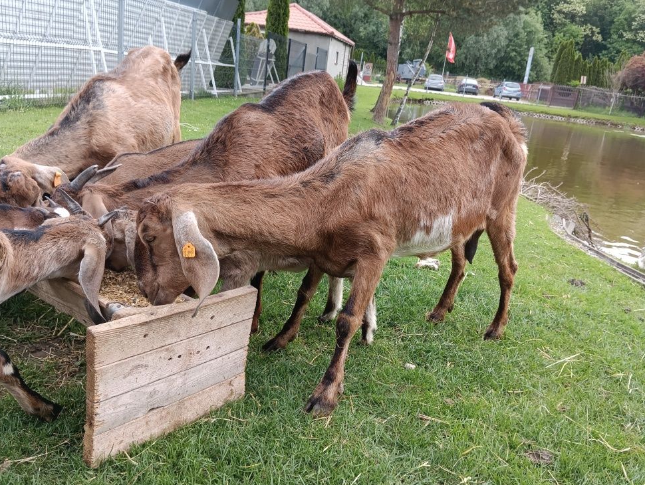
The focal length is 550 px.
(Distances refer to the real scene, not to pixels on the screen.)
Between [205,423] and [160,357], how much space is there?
520 millimetres

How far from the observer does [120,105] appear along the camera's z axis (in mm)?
5793

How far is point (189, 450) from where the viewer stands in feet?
8.42

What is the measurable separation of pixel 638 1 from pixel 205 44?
47542 millimetres

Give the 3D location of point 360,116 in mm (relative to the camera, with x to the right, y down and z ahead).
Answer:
(1325, -4439, 19494)

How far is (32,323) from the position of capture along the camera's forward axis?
3587mm

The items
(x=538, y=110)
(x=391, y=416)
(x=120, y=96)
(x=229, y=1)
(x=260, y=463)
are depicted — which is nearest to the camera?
(x=260, y=463)

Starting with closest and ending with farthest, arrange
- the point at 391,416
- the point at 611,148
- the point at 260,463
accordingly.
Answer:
the point at 260,463
the point at 391,416
the point at 611,148

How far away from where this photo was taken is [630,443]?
10.4 feet

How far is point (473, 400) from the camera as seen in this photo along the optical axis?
11.1 feet

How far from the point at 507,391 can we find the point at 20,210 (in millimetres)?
3341

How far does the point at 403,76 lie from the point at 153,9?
41.2m

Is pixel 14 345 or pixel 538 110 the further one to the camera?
pixel 538 110

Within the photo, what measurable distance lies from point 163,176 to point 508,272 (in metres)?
2.71

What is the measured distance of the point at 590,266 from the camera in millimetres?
6877

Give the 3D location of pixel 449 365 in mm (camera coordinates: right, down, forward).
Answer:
(876, 848, 3797)

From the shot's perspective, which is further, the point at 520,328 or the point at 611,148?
the point at 611,148

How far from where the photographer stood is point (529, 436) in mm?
3119

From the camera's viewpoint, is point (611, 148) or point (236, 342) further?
point (611, 148)

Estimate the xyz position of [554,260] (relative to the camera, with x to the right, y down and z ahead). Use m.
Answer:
(2.87, 0.23, 6.84)

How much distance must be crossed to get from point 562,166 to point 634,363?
14.9 m

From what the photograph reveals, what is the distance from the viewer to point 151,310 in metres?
2.44

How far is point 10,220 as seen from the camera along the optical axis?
3.47 m
